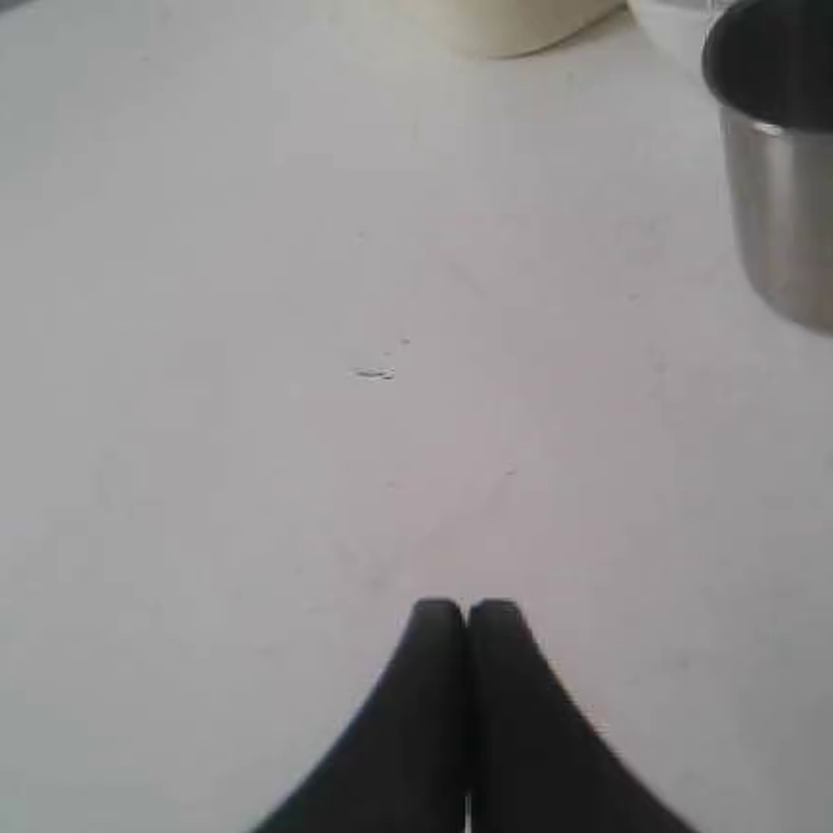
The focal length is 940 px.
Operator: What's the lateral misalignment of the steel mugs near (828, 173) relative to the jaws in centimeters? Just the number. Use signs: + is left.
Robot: -8.4
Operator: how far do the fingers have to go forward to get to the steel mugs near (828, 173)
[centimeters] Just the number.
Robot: 12.2
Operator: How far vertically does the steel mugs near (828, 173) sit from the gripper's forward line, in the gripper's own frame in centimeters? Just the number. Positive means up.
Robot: 4.8
